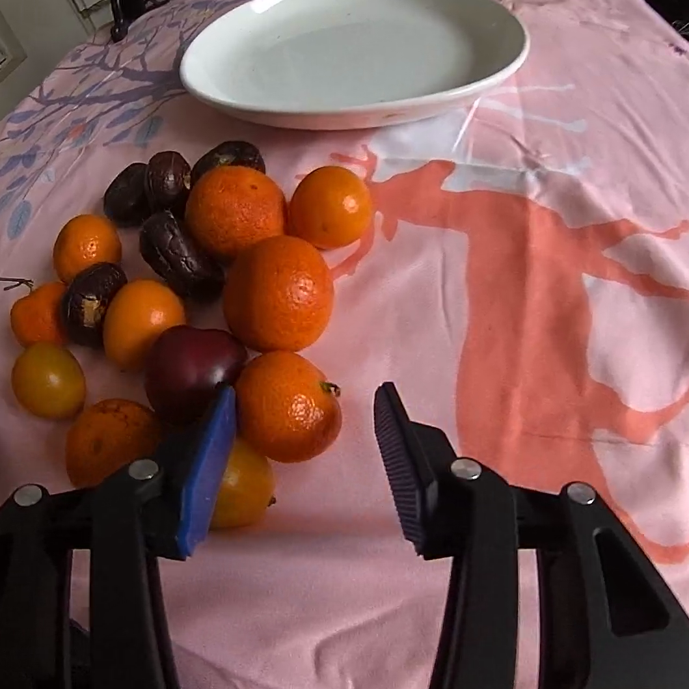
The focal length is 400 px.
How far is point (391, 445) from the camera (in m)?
0.098
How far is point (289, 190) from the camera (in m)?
0.205
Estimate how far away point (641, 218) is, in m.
0.149
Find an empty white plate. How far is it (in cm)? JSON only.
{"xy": [357, 44], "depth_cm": 26.9}
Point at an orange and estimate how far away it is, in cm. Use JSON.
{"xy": [289, 405], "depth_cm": 11.5}
